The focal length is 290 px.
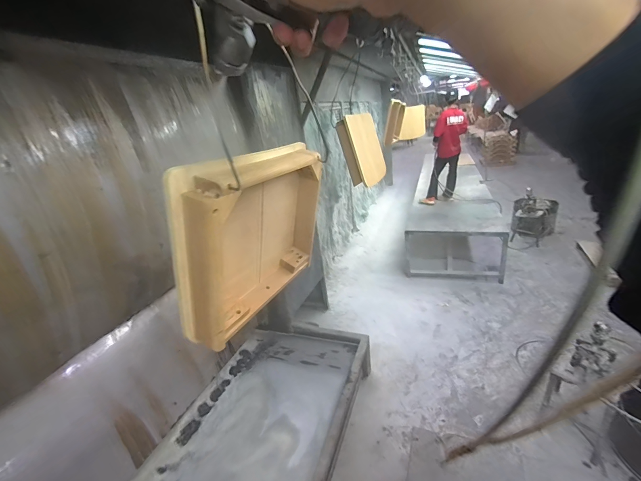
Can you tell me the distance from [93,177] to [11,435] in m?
1.12

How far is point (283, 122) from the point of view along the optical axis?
8.208ft

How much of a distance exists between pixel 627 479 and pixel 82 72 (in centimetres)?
344.3

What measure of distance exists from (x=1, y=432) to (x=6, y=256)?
806mm

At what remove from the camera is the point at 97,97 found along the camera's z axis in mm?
1195

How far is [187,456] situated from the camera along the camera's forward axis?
1748mm

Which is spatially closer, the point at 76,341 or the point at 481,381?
the point at 76,341

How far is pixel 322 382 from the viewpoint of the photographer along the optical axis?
2118mm

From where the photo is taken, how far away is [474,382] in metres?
2.37

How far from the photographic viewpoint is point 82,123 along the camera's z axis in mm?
1131

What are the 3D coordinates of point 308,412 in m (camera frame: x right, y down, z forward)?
(-0.077, 1.107, 1.891)

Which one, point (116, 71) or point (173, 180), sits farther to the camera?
point (116, 71)

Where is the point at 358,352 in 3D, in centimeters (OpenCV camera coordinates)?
(30.1, 89.4, 234.8)

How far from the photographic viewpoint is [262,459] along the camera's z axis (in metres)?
1.71

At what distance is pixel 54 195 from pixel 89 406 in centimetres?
107.7

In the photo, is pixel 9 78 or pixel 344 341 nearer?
pixel 9 78

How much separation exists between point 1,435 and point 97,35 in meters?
1.73

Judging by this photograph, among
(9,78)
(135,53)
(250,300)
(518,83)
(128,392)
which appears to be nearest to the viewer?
(518,83)

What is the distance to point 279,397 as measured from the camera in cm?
204.6

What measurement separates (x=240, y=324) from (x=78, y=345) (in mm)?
1099

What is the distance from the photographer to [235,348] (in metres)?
2.26

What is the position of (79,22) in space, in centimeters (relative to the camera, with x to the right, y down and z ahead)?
(-104.0, -93.9, 126.8)

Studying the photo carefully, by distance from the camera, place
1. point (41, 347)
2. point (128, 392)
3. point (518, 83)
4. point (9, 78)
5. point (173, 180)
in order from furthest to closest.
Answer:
point (128, 392) > point (41, 347) > point (9, 78) > point (173, 180) > point (518, 83)
